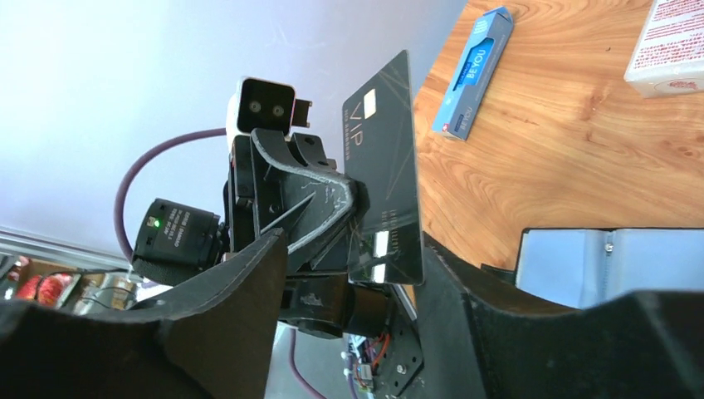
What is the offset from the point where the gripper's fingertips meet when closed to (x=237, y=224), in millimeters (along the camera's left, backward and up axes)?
(64, -75, 1)

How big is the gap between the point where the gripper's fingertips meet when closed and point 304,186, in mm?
55

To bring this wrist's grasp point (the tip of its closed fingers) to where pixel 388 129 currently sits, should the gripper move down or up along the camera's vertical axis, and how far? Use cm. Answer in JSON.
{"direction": "up", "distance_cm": 4.4}

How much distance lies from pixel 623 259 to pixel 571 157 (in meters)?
0.107

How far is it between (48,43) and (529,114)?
0.649m

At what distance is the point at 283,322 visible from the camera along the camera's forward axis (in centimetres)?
40.8

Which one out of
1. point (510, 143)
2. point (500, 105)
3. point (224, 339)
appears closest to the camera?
point (224, 339)

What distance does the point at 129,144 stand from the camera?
0.589 m

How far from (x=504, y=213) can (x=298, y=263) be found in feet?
0.833

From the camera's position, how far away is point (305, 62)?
594 mm

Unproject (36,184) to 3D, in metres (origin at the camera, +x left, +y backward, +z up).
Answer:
(0.519, -0.586, 0.021)

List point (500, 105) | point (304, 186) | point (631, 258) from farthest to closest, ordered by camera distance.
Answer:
1. point (500, 105)
2. point (631, 258)
3. point (304, 186)

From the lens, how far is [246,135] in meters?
0.270

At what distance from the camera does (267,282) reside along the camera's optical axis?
0.381ft

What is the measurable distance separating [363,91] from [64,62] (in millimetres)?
579

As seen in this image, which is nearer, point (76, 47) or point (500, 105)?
point (500, 105)

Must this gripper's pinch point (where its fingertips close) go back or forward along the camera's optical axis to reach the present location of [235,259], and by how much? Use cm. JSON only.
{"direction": "back", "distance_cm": 4.0}

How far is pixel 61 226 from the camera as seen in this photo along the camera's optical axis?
623 millimetres

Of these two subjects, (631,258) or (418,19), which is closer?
(631,258)

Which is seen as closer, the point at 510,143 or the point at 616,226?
the point at 616,226

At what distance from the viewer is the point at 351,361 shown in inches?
20.03

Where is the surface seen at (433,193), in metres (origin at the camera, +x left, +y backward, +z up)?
(-0.115, -0.482, 0.006)

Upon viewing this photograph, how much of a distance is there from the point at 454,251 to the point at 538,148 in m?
0.141

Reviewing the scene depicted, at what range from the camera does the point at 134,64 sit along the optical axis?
541 mm

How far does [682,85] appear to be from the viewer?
246 millimetres

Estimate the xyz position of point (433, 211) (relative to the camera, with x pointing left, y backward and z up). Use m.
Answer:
(-0.112, -0.469, -0.018)

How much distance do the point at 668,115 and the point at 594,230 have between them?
9.9 cm
